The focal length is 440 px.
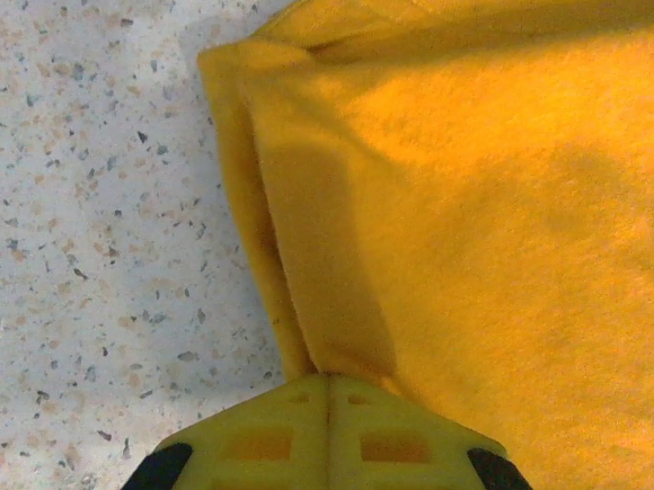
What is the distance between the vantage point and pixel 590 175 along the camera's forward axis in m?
0.103

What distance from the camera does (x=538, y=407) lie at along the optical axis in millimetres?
101

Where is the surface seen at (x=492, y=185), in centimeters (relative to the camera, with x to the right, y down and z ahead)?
(3.8, -1.4, 10.2)

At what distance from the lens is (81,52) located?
11.8 cm

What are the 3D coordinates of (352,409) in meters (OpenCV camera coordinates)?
(0.004, 0.028, 0.075)

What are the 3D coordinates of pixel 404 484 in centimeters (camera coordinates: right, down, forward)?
(1.0, 3.2, 5.8)

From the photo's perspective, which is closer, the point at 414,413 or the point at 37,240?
the point at 414,413

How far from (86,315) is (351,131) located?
0.082m

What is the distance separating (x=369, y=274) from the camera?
0.102 meters

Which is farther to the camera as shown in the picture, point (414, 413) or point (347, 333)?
point (347, 333)

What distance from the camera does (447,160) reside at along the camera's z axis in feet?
0.334

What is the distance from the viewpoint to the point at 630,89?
0.341 feet

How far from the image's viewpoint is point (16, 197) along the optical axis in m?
0.113

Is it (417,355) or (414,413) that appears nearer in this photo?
(414,413)

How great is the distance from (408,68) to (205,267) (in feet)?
0.231

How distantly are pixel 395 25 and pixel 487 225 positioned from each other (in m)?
0.057

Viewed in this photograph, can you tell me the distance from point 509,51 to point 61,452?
0.146 meters

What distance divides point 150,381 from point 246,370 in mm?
25

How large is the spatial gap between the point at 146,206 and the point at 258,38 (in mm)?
52

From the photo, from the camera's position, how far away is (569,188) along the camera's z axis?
0.103 meters

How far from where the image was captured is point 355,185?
10.2 centimetres
